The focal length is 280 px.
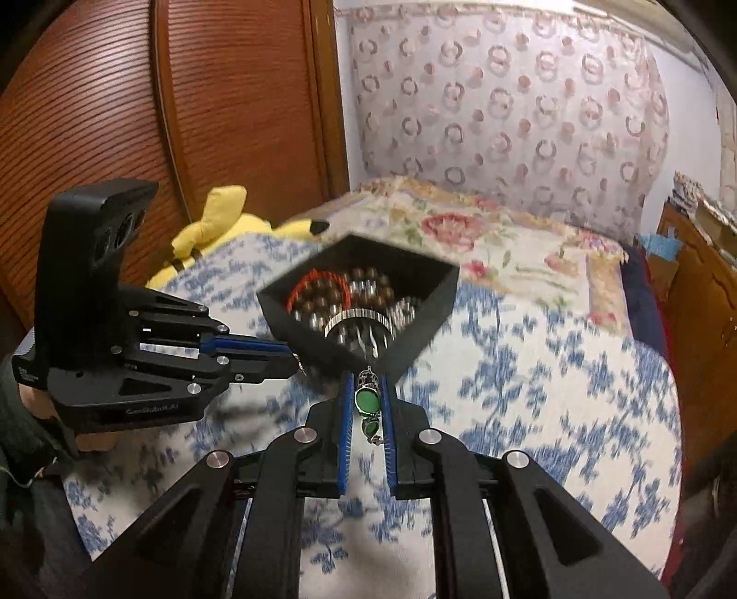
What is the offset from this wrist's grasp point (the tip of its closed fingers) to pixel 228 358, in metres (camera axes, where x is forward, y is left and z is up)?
(0.014, 0.078, 0.010)

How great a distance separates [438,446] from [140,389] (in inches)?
5.16

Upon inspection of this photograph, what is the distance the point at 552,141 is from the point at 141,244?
7.150 ft

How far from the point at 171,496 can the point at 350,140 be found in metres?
2.421

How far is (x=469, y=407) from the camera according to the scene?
0.195m

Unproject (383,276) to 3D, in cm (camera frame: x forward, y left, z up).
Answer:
(27.4, -1.6, 3.3)

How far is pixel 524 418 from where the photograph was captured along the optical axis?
0.589 feet

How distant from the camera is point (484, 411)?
19.0 centimetres

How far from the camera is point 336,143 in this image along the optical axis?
4.700 feet

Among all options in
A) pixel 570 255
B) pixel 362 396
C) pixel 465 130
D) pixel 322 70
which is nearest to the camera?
pixel 362 396

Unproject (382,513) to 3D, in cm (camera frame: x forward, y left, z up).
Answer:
(14.3, -0.9, -12.5)

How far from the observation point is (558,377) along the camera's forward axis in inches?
7.87

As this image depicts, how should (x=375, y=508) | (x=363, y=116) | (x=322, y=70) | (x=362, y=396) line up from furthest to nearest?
(x=363, y=116), (x=322, y=70), (x=375, y=508), (x=362, y=396)

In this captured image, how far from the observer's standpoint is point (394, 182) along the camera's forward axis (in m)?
1.309

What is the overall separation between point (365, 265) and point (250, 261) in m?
0.192

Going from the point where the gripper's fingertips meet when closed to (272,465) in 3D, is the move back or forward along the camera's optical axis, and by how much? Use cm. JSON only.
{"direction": "back", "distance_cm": 6.5}

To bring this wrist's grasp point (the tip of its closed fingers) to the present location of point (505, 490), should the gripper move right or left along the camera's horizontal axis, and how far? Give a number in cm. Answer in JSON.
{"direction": "right", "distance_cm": 3.5}

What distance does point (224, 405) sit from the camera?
0.210m

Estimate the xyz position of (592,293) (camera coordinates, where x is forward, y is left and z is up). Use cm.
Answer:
(68.9, -71.0, 5.6)

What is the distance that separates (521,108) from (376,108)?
1.076m

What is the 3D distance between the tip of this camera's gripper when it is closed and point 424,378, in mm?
102

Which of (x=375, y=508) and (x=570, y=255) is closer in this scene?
(x=375, y=508)

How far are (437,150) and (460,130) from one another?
9.54 inches

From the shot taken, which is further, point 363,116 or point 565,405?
point 363,116

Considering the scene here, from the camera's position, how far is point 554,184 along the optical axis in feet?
4.766

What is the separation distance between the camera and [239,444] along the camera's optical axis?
18.3 centimetres

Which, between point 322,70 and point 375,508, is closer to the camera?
point 375,508
